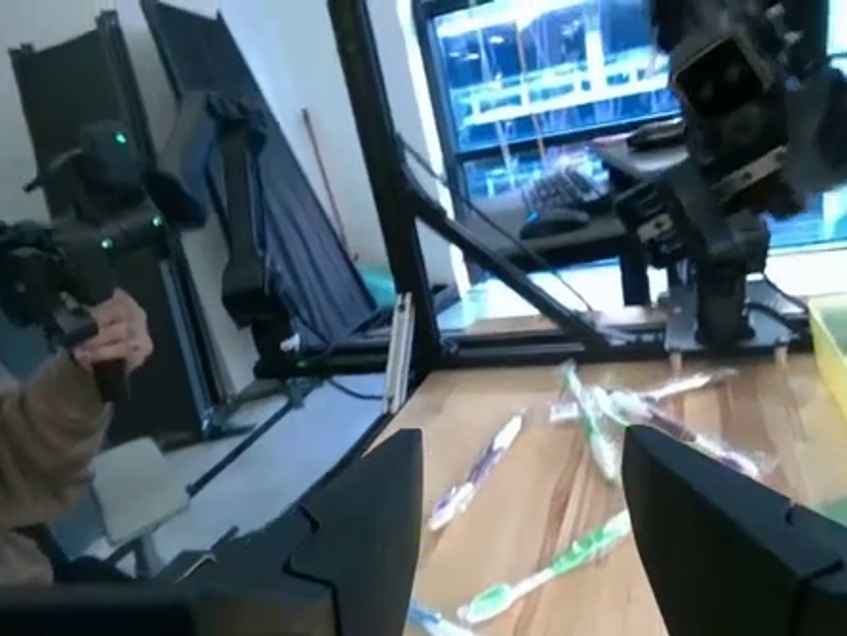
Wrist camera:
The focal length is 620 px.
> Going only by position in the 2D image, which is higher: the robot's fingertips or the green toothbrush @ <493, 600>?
the robot's fingertips
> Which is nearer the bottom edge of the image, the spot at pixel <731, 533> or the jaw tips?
the spot at pixel <731, 533>
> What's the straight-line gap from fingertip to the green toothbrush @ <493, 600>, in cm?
approximately 33.8 cm
